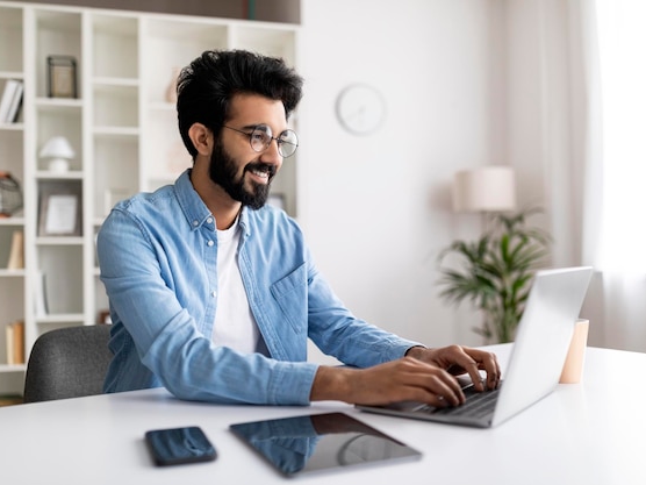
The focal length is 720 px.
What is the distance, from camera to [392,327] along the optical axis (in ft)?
14.1

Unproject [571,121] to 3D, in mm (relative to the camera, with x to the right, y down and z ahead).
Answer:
(1366, -665, 3952)

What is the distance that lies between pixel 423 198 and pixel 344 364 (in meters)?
2.84

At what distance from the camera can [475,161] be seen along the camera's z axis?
4507mm

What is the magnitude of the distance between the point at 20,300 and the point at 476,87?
9.65ft

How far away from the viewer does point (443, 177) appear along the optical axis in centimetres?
441

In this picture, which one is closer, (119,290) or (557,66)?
(119,290)

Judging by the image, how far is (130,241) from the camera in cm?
139

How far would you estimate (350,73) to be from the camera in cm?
422

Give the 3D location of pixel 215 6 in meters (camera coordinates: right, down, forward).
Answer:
(-0.65, -1.43, 4.37)

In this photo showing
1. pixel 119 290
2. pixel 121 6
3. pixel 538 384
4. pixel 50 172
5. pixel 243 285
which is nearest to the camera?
pixel 538 384

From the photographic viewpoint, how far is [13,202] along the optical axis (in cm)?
366

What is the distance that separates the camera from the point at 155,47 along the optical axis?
13.0ft

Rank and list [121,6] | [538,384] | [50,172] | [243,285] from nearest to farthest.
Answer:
[538,384], [243,285], [50,172], [121,6]

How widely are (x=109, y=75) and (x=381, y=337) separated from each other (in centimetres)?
295

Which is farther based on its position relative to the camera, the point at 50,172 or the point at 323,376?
the point at 50,172

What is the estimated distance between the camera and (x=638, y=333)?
11.1 ft

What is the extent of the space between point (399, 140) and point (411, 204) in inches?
15.4

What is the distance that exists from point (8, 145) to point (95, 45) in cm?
70

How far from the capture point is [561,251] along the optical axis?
3.94 m

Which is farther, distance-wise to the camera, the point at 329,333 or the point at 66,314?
the point at 66,314

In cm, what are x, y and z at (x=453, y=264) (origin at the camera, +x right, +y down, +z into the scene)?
(81, 14, 444)

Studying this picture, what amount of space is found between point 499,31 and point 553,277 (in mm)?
3931
